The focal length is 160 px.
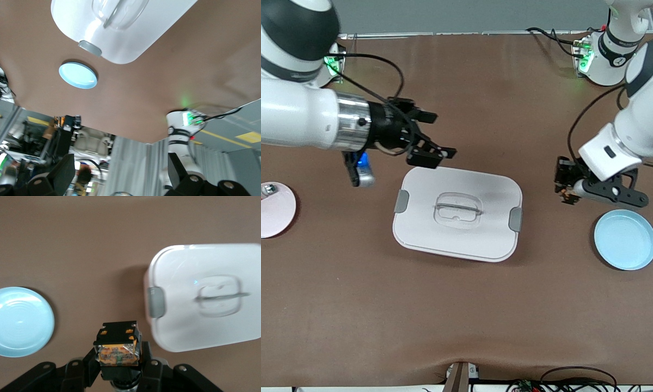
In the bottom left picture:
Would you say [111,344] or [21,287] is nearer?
[111,344]

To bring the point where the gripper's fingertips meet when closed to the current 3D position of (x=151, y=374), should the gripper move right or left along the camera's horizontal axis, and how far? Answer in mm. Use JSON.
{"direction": "right", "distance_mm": 23}

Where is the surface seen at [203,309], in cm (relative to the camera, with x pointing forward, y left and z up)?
(35.9, -16.2, -3.1)

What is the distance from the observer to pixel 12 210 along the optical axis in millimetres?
411

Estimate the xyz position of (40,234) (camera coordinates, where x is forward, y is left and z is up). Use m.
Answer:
(0.425, 0.249, 0.166)

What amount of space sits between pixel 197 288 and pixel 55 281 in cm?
37.0

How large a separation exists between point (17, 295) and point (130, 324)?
407 mm

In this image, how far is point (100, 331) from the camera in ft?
0.43

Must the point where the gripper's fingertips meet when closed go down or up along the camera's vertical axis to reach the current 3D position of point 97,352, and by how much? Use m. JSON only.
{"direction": "up", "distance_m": 0.018}

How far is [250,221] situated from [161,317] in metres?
0.51

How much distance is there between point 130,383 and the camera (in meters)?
0.13

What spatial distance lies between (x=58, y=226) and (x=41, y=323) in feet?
0.89

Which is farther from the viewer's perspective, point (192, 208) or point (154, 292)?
point (192, 208)

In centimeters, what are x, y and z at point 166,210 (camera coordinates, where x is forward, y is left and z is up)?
(48.9, -10.7, 26.5)

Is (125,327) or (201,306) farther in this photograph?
(201,306)

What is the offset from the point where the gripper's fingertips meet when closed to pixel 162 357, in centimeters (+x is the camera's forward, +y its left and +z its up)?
(35.0, -10.9, -13.7)

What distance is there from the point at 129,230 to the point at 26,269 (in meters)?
0.31

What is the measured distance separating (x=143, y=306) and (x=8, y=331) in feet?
1.23

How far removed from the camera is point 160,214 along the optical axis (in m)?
0.49

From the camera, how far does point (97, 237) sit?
1.492ft

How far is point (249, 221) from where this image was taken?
0.55 m

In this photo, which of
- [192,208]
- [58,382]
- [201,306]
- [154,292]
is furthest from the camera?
[192,208]

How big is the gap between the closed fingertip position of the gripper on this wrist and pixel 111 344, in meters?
0.05

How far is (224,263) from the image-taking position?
1.201ft

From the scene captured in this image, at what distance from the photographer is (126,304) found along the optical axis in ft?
1.58

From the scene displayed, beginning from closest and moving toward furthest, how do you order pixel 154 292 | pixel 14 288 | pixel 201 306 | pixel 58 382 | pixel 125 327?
pixel 58 382
pixel 125 327
pixel 154 292
pixel 201 306
pixel 14 288

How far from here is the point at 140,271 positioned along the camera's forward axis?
0.48 metres
